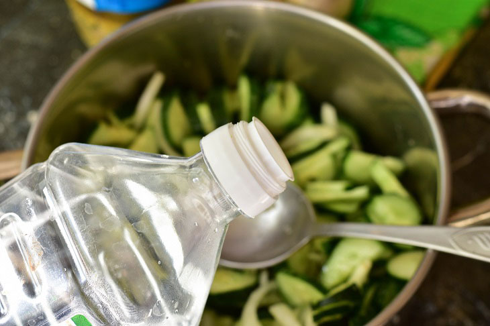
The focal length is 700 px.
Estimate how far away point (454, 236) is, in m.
0.295
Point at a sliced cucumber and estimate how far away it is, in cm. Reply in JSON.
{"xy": [350, 259], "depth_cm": 33.8}
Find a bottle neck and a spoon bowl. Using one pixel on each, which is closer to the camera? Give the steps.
Bottle neck: at (215, 192), depth: about 26.3 cm
Spoon bowl: at (270, 233), depth: about 35.0 cm
Compare the depths: 26.3 < 35.0
Answer: bottle neck
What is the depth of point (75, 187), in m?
0.275
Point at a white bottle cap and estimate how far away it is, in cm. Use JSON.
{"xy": [248, 164], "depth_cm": 24.5}
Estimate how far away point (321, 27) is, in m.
0.356
